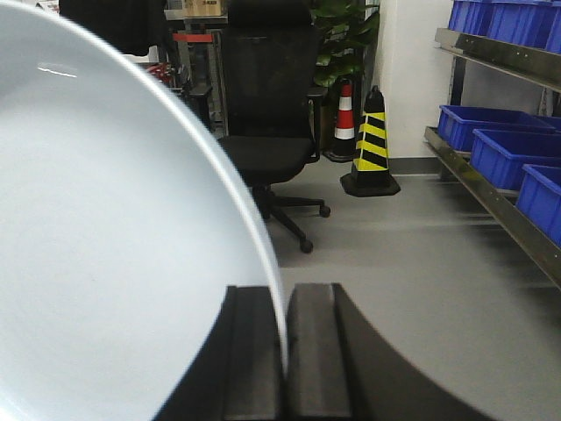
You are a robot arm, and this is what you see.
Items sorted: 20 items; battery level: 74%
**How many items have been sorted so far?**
20 items have been sorted so far.

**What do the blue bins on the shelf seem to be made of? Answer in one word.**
Plastic

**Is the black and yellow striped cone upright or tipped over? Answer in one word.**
Upright

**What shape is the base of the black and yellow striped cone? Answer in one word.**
Square

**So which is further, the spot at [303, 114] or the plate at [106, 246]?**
The spot at [303, 114]

